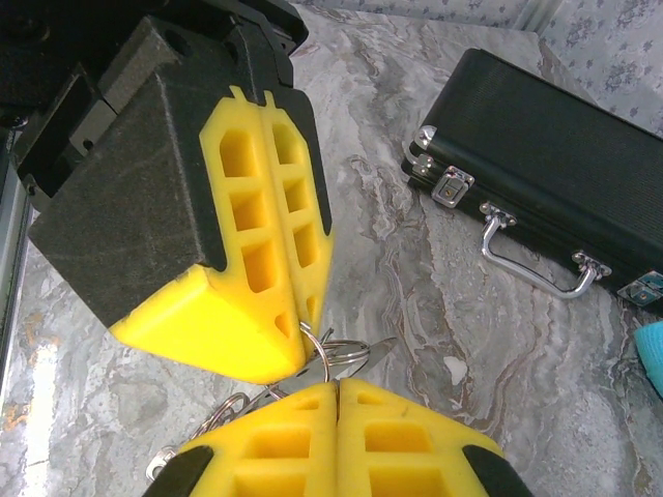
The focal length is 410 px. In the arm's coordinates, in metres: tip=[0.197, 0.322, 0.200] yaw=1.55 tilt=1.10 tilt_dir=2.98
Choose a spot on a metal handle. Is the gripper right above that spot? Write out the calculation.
Metal handle: at (498, 220)
Going straight down, the gripper lands at: (260, 491)
Offset right in the picture ≈ 0.191 m
Offset up in the picture ≈ 0.210 m
Picture right, in the arm's axes = (cos(yaw), sin(yaw)) = (cos(1.55), sin(1.55)) = (0.021, 1.000)
Picture up, in the arm's axes = (-sin(yaw), cos(yaw)) = (-1.000, 0.021)
Move = offset right × picture right + offset up × picture up = 0.191 × (0.021, 1.000) + 0.210 × (-1.000, 0.021) = (-0.206, 0.195) m
New position = tip + move = (0.197, 0.322) + (-0.206, 0.195) = (-0.009, 0.517) m
Length of the move = √((-0.206)² + 0.195²) = 0.284 m
Lined up (within 0.02 m)? 0.284 ≥ 0.02, so no
